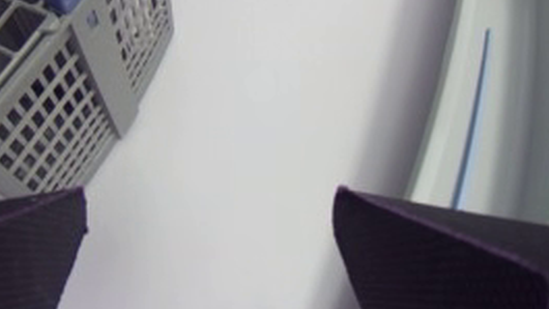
Along the camera's viewing axis, the point at [214, 276] is 9.4 inches out.
The real-world distance between the point at [21, 262] and the point at [218, 30] is approximately 9.5 inches.
The image puts the point at [218, 30] at a depth of 11.5 inches.
